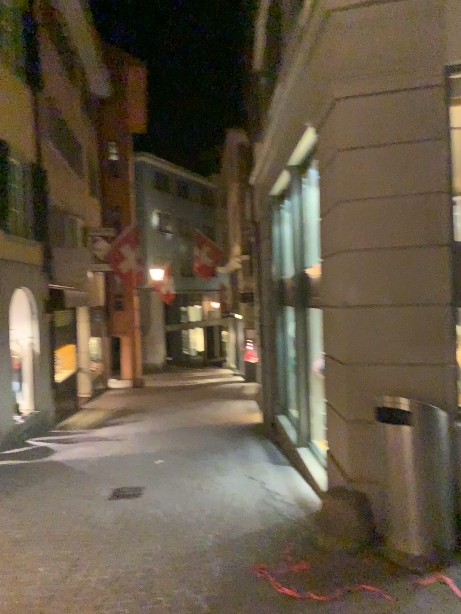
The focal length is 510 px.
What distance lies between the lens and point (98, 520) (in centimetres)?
499

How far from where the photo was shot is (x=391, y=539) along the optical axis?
3693mm

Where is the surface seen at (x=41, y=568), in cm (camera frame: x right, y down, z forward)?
(-147, 209, 398)

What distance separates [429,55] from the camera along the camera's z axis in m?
3.94

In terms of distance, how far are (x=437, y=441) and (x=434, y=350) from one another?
0.74 meters

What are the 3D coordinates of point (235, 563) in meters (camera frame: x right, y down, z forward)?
(0.04, 2.00, 3.87)

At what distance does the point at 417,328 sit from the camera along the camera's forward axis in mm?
4051

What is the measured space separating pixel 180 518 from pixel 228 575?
1355mm

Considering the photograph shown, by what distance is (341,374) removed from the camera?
4.39 m

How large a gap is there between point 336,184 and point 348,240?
471mm

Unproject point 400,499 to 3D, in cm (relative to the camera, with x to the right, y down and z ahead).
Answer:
(120, 139, 358)

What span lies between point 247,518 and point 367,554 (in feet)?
4.32

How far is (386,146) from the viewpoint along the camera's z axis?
4.09 meters

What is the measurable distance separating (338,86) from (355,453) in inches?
120

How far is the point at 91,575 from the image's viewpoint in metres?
3.83

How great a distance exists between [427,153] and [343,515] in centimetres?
292

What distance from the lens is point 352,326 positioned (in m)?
4.27

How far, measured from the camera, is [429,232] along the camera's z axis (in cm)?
402
